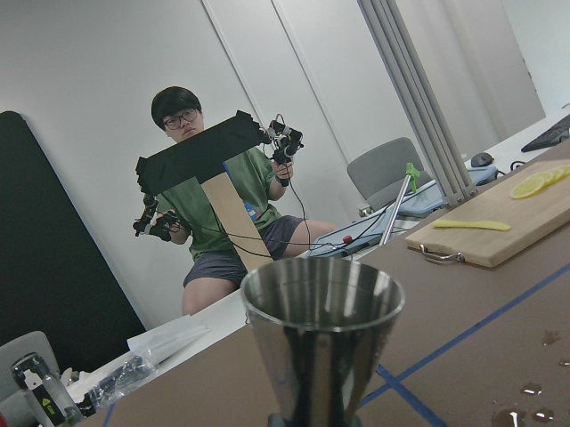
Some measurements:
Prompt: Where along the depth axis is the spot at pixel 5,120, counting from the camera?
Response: around 230.4 cm

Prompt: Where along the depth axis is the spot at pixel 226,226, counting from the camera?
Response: around 137.9 cm

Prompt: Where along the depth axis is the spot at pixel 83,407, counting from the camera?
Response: around 95.3 cm

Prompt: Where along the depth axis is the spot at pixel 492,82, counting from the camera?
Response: around 257.0 cm

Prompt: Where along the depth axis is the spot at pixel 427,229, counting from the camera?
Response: around 76.2 cm

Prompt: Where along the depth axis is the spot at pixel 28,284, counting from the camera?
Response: around 229.8 cm

